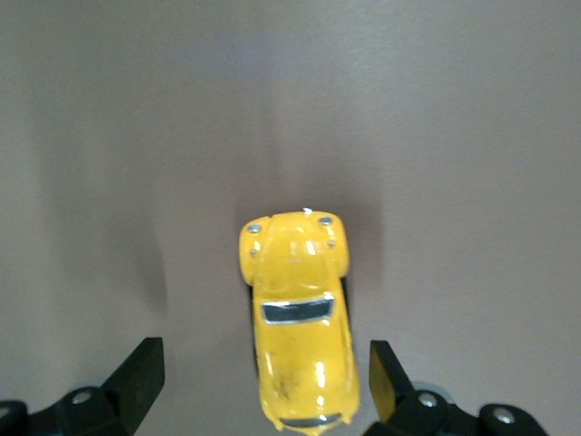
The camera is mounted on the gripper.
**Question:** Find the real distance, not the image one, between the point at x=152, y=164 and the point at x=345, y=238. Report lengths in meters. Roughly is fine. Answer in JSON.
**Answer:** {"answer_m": 0.10}

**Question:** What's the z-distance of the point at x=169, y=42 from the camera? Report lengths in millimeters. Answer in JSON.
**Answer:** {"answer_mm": 161}

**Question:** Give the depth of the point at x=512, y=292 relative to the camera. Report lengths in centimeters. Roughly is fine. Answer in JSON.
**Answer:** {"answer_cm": 17}

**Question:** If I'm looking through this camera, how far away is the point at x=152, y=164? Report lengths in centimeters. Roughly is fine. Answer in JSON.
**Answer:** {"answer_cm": 17}

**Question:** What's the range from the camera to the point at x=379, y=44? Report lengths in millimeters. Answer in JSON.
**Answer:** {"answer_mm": 161}

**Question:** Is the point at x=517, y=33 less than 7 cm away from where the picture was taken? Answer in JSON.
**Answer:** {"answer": false}

